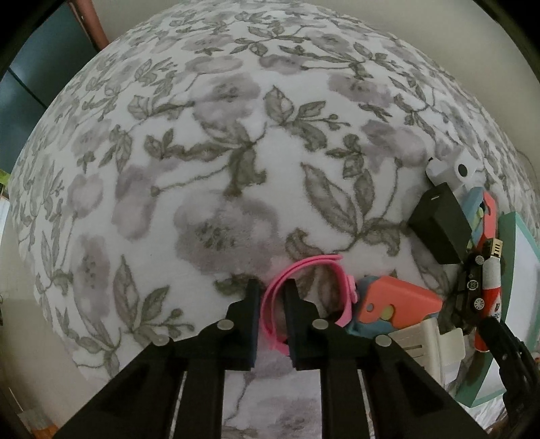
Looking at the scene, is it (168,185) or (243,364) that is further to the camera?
(168,185)

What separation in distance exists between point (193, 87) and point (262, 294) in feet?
0.647

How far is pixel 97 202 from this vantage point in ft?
0.448

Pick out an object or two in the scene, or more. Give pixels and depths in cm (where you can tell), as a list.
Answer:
- flowered blanket (209, 142): 14.5 cm
- white clip (422, 338): 7.5 cm
- pink band (304, 263)

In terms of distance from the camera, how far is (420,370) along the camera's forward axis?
0.149 feet

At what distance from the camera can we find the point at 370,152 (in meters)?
0.144

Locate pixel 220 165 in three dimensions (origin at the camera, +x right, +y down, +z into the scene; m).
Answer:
(-0.035, -0.048, 0.141)

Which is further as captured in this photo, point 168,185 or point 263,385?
point 168,185

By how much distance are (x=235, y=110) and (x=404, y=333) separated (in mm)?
201

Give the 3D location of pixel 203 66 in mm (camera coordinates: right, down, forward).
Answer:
(-74, -184, 167)

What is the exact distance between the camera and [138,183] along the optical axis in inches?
5.48

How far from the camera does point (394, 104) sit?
0.157 m

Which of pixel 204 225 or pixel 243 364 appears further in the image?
pixel 204 225

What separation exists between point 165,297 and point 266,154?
12.3cm

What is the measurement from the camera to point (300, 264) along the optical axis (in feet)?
0.404

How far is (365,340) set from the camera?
0.069 m

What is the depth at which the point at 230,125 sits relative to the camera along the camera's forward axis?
0.148 meters

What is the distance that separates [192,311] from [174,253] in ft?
0.133
